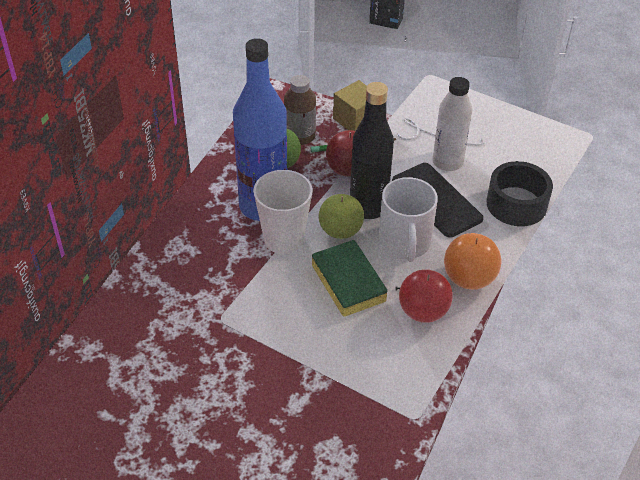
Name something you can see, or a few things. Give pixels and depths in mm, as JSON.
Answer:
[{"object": "block", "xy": [350, 105], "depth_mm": 1596}]

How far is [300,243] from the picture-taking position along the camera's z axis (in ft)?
4.753

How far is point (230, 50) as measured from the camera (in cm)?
317.3

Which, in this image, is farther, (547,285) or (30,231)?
(547,285)

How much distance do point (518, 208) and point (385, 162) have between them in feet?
0.717

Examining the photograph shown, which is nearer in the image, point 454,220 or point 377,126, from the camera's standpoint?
point 377,126

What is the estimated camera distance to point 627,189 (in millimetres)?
2764

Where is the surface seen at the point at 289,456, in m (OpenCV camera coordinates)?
(-0.038, 0.272, 1.223)

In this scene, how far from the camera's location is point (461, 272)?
136.4cm

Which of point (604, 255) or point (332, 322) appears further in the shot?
point (604, 255)

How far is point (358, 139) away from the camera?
1401mm

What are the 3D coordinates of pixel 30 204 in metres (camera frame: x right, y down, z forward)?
(-0.452, -0.055, 1.523)

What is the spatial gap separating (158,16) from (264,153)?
45.5 centimetres

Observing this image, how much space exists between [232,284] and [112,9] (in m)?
0.502

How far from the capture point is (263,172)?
1.420 m

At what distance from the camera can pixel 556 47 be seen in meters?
2.697

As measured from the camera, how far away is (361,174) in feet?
4.710

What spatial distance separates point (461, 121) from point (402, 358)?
0.398 meters
